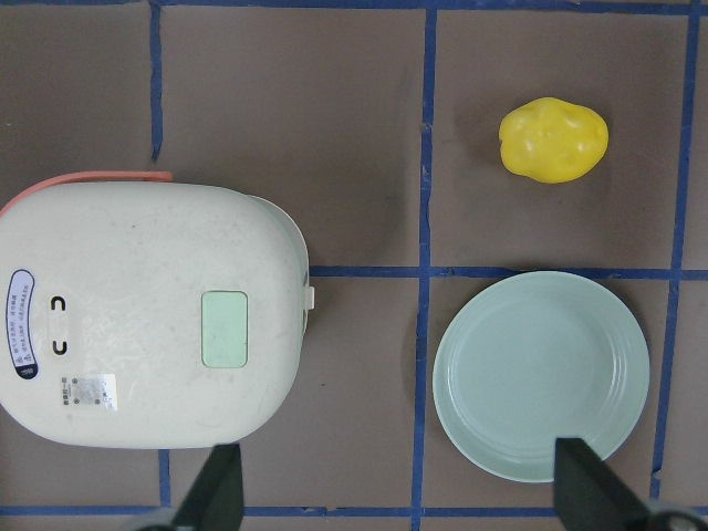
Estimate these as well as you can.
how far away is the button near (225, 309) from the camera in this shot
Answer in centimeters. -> Its depth is about 29.0 centimeters.
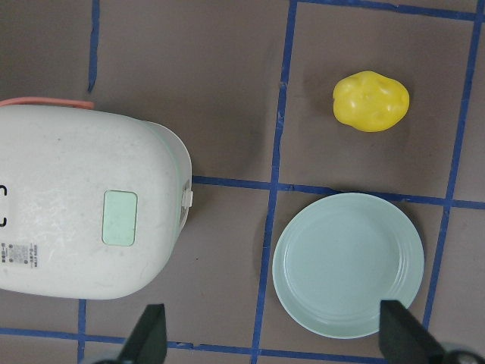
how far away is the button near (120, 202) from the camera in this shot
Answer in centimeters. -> Its depth is about 27.8 centimeters.
